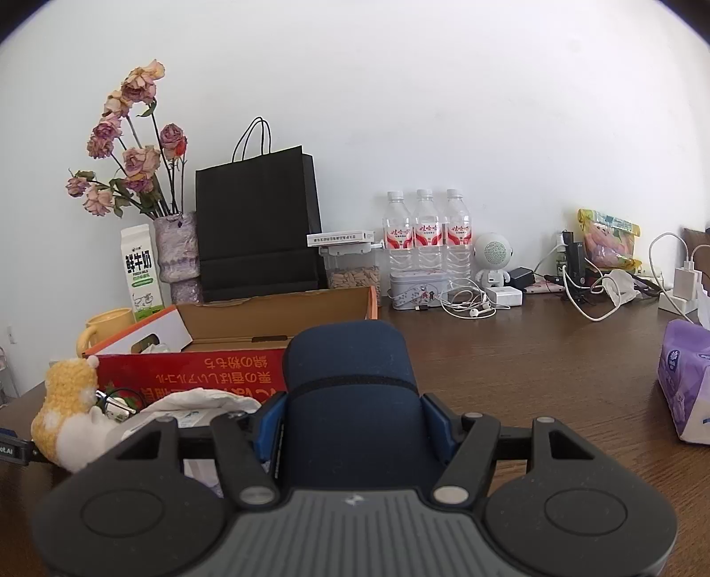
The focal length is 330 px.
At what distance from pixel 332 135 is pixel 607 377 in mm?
679

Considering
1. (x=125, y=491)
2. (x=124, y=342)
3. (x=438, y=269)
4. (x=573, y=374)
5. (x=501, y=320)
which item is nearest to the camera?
(x=125, y=491)

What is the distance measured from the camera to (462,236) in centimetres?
63.9

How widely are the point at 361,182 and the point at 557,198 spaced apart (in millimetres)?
467

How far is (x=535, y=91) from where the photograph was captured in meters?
0.566

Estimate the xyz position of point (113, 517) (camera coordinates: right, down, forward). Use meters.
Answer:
(-0.044, 0.036, 0.039)

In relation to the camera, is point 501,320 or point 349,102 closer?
point 501,320

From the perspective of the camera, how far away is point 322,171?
671mm

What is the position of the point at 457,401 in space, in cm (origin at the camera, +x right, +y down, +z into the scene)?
(9.3, 7.3, 28.6)

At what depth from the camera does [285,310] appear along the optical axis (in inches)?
19.03

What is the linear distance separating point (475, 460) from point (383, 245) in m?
0.561

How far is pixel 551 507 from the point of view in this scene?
0.150ft

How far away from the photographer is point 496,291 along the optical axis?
1.859 ft

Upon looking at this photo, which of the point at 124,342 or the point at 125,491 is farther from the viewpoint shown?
the point at 124,342

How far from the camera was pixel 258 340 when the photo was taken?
1.613 ft

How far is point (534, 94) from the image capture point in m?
0.570

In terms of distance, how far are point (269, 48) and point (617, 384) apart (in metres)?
0.937

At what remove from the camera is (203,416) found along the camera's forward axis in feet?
0.645

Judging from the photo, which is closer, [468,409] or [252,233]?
[468,409]

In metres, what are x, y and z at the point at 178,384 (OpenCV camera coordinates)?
(-0.165, 0.060, 0.273)

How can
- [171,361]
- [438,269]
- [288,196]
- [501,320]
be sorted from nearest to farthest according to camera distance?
1. [171,361]
2. [501,320]
3. [288,196]
4. [438,269]

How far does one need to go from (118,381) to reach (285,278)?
39.7 cm

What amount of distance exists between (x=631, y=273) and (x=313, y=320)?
31.07 inches
